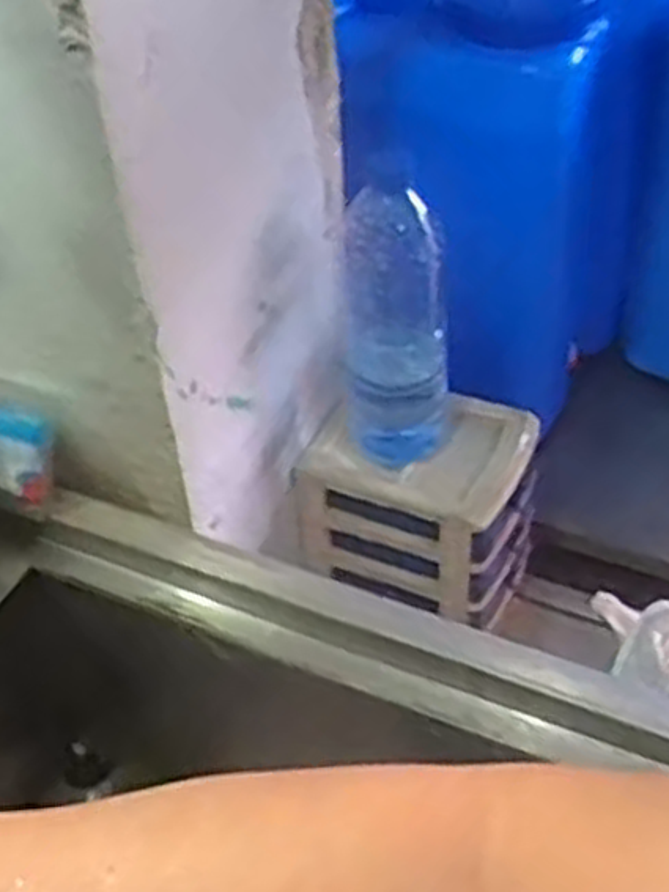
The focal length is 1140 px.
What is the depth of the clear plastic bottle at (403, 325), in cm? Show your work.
Edges: (389, 187), (399, 469)
Actual size ≈ 21.2 cm
Apparent size = √((399 − 389)² + (469 − 187)²) = 282 px
Distance = focal length × actual size / apparent size = 1140 × 21.2 / 282 = 85.7 cm
